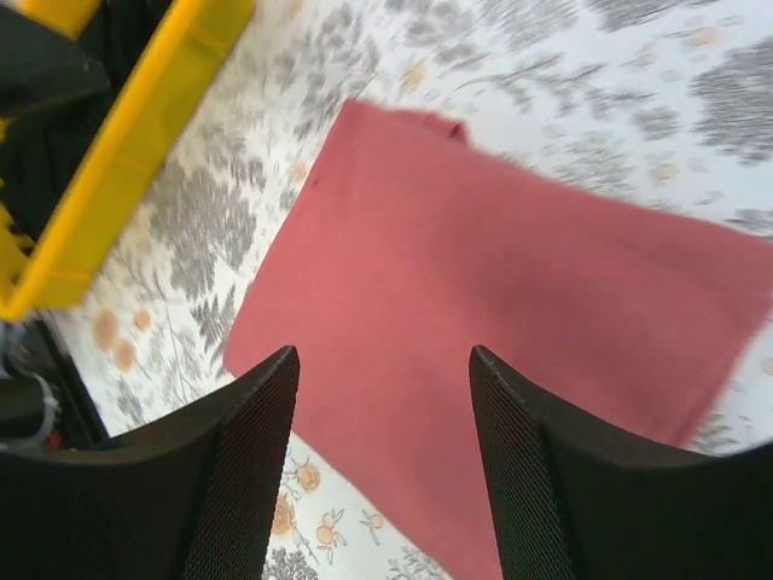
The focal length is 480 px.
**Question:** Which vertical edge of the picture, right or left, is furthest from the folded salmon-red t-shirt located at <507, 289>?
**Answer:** left

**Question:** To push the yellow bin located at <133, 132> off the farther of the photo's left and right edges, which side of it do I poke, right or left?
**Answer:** left

